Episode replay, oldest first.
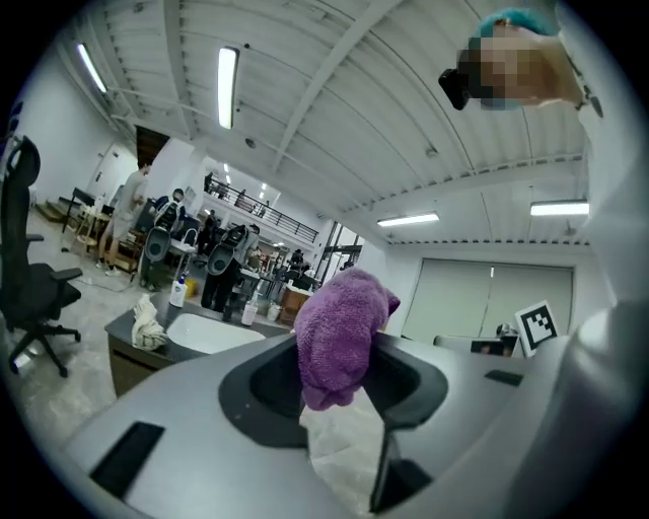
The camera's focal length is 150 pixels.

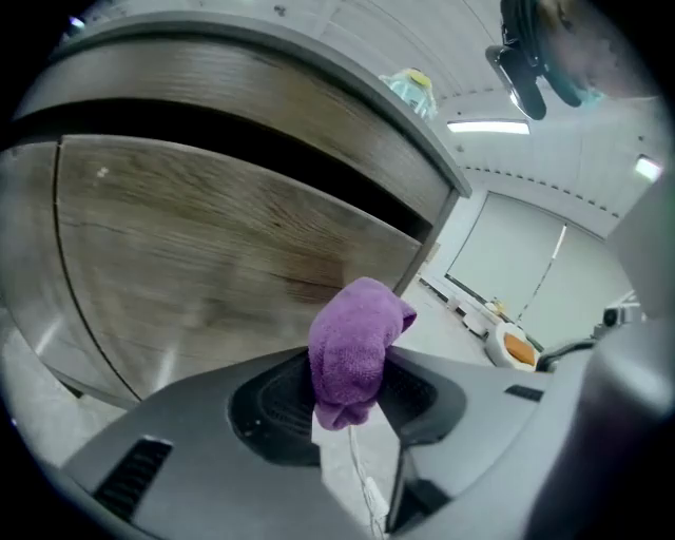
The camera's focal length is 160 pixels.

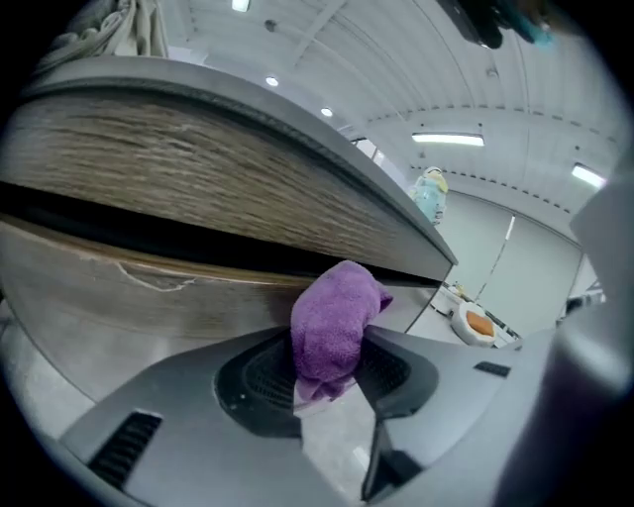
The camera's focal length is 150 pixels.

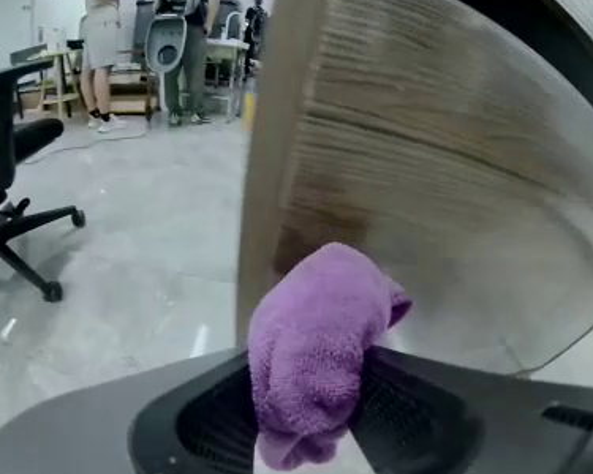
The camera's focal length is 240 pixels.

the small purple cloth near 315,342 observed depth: 0.07 metres
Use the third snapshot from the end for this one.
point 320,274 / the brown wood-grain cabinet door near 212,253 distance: 0.09 metres
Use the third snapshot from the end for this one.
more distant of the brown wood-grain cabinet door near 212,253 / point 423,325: point 423,325
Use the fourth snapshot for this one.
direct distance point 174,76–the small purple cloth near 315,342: 2.35 metres
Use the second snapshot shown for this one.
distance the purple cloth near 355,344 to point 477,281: 3.64 metres
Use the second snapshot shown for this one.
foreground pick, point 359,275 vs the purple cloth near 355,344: the purple cloth near 355,344
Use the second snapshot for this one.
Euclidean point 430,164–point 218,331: 0.25 metres
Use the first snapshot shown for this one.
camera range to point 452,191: 1.57 metres
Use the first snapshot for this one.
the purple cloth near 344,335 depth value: 0.07 metres
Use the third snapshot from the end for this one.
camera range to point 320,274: 0.14 metres
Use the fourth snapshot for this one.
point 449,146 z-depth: 0.10 metres
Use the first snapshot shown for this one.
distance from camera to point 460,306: 2.58 metres
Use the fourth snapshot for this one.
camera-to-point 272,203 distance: 0.12 metres
